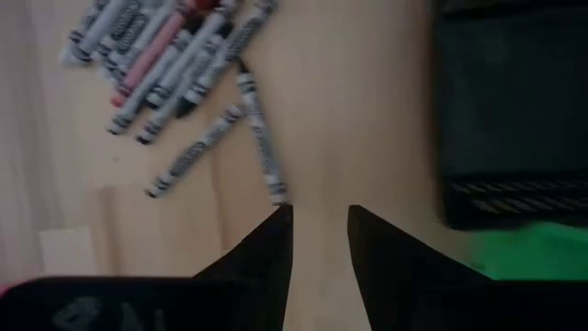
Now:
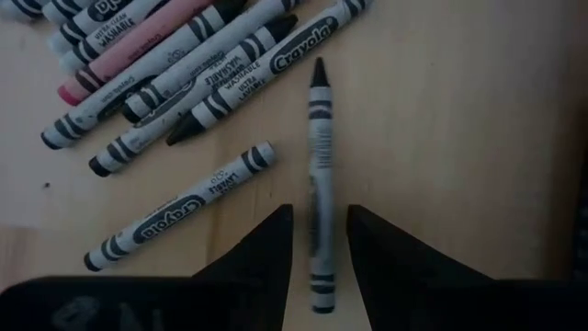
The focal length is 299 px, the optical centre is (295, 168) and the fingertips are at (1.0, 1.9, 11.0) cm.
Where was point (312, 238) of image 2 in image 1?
[265, 164]
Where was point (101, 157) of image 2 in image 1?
[141, 133]
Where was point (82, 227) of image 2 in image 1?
[140, 177]
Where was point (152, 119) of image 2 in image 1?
[164, 104]
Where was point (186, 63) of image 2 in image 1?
[175, 67]
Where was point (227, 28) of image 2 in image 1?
[194, 40]
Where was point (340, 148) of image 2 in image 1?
[273, 103]
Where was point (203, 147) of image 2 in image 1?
[197, 117]
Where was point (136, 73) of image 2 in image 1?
[149, 80]
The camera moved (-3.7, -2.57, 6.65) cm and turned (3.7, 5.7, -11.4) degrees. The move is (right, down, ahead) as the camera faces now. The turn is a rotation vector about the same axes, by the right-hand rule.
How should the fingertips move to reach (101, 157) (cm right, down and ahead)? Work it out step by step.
Same point in image 1: (141, 133)
Lens distortion: small
With the camera's turn undone = (141, 133) rotated by (-3.7, -5.7, 11.4) degrees = (112, 117)
Shift in y = 117 - 157 = -40 px
Pixels from centre = 117 - 168 = -51 px
Depth = (focal length * move down - pixels from centre * move ahead) / shift = (299 * (-2.57) - (-51) * 6.65) / (-40) = (-768.43 - (-339.15)) / (-40) = -429.28 / (-40) = 10.7 cm
Right of the camera = (x - centre x) * depth / focal length = (101 - 295) * 10.7 / 299 = -6.9 cm
Down from the camera = (y - centre y) * depth / focal length = (157 - 168) * 10.7 / 299 = -0.4 cm
From the fingertips = (right, down, depth) - fingertips = (-6.9, -0.4, 10.7) - (1.0, 1.9, 11.0) = (-7.9, -2.3, -0.3) cm
Between the fingers? no
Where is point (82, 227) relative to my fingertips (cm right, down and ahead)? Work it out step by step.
Same point in image 1: (140, 177)
Lens distortion: small
With the camera's turn undone = (140, 177) rotated by (-3.7, -5.7, 11.4) degrees = (100, 162)
Shift in y = 162 - 227 = -65 px
Pixels from centre = 162 - 168 = -6 px
Depth = (focal length * move down - pixels from centre * move ahead) / shift = (299 * (-2.57) - (-6) * 6.65) / (-65) = (-768.43 - (-39.9)) / (-65) = -728.53 / (-65) = 11.2 cm
Right of the camera: about -8.1 cm
Down from the camera: about 2.3 cm
From the fingertips = (right, down, depth) - fingertips = (-8.1, 2.3, 11.2) - (1.0, 1.9, 11.0) = (-9.1, 0.4, 0.2) cm
Between the fingers? no
